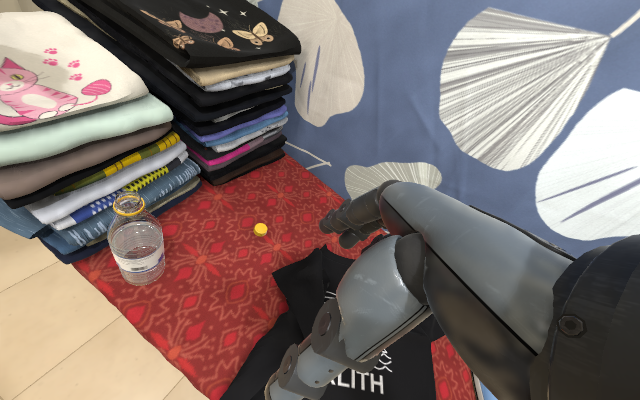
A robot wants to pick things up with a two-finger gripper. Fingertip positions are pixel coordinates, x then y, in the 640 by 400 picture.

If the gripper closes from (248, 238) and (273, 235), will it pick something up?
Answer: No

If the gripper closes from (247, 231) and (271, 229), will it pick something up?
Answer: Yes

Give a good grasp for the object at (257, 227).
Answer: [[249, 225], [271, 234]]

